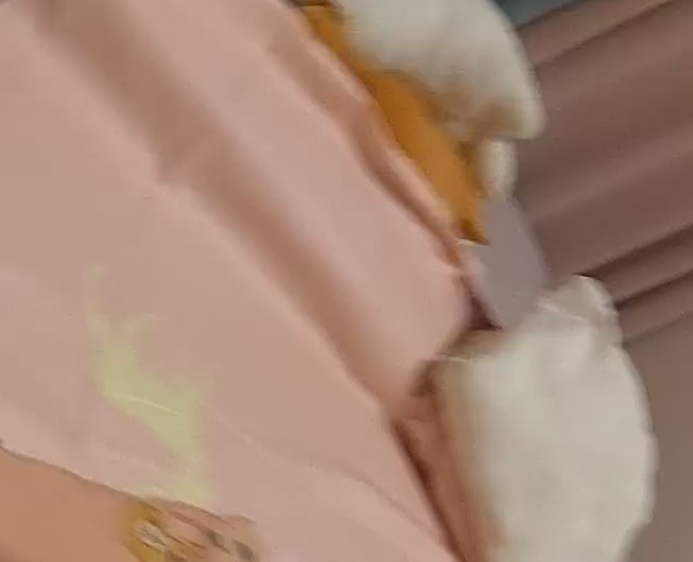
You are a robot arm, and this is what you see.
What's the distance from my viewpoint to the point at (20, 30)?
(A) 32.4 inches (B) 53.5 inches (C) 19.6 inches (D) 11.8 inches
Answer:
D
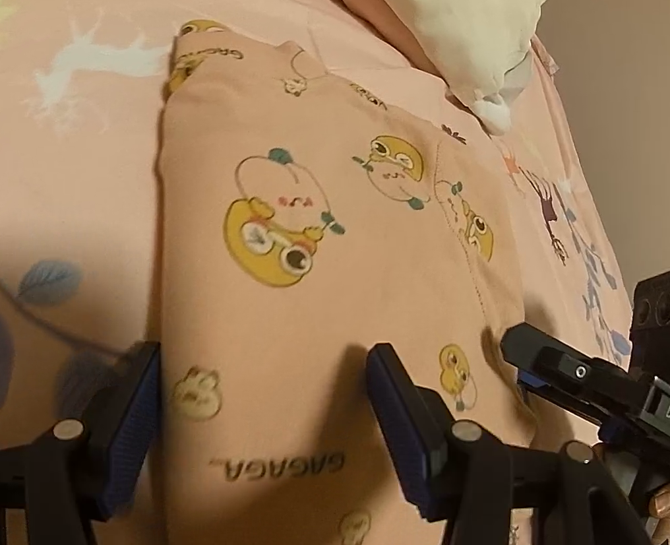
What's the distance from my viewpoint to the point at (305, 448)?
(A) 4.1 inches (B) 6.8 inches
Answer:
A
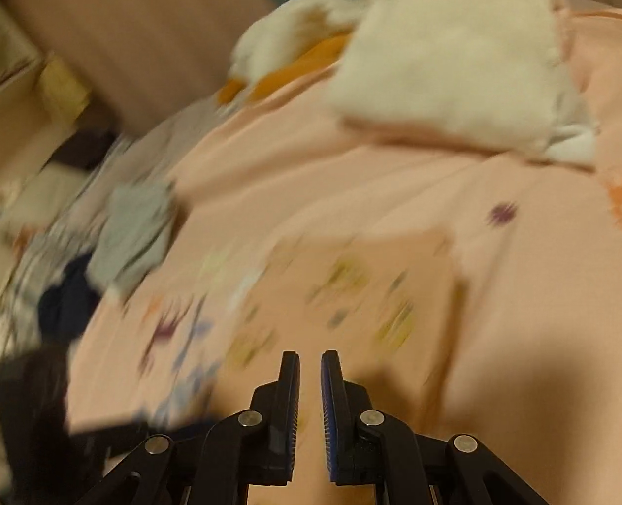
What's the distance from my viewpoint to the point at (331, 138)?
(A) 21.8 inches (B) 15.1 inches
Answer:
B
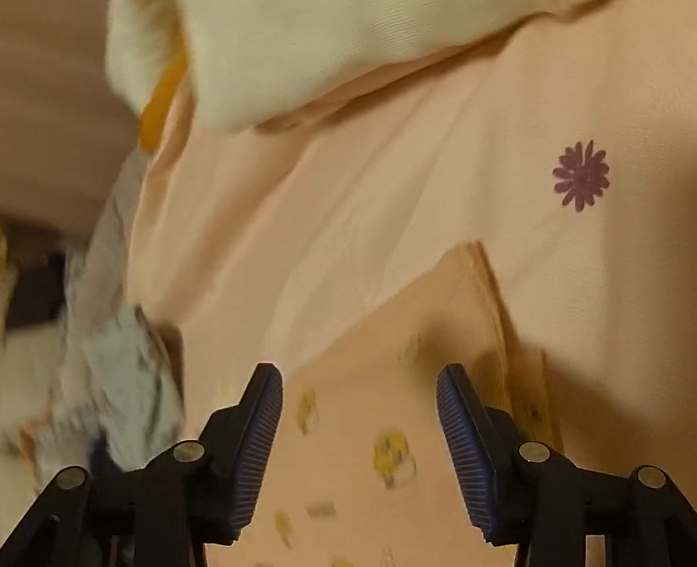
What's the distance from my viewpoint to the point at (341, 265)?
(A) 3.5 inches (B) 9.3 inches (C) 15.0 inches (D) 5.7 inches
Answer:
B
